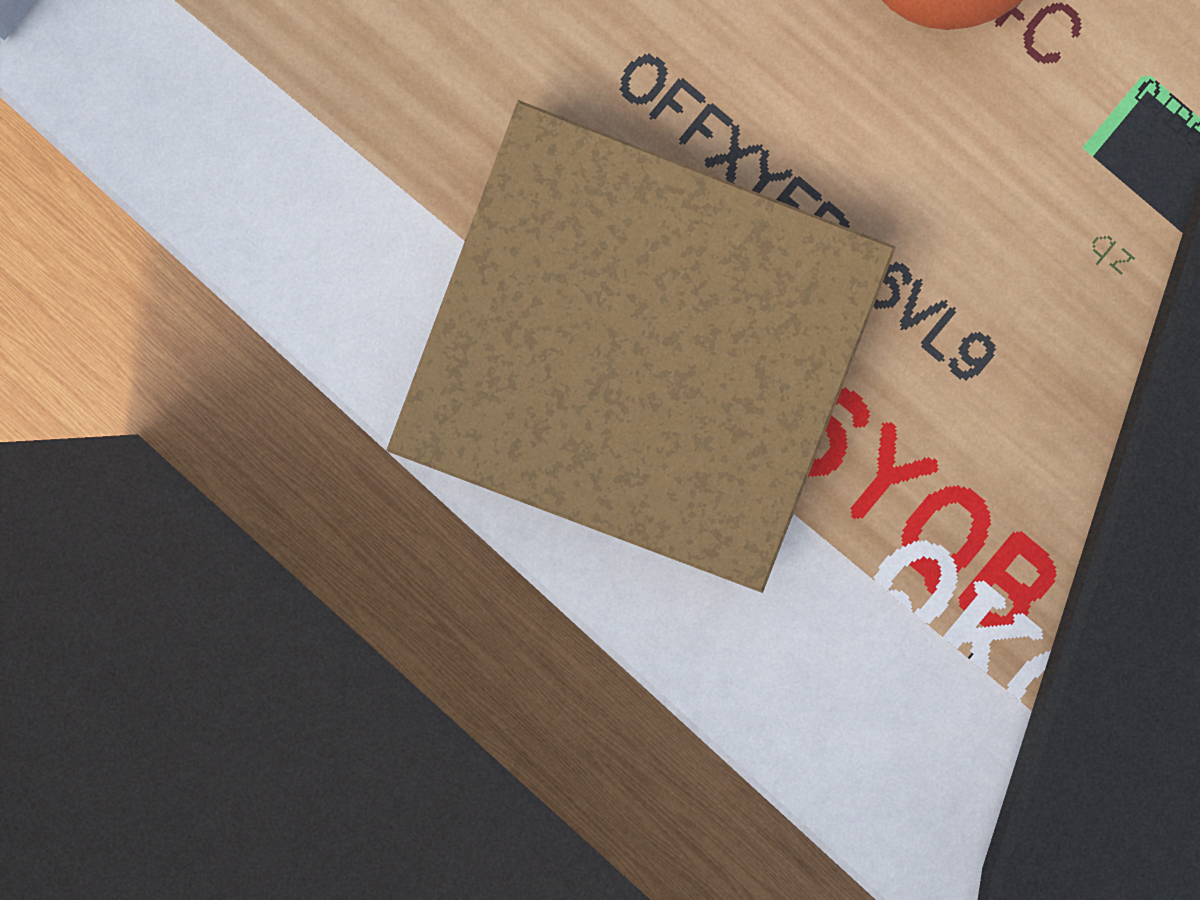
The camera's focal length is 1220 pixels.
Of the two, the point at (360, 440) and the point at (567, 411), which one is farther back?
The point at (360, 440)
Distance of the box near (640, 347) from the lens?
25.8 cm
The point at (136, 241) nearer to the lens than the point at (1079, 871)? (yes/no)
No
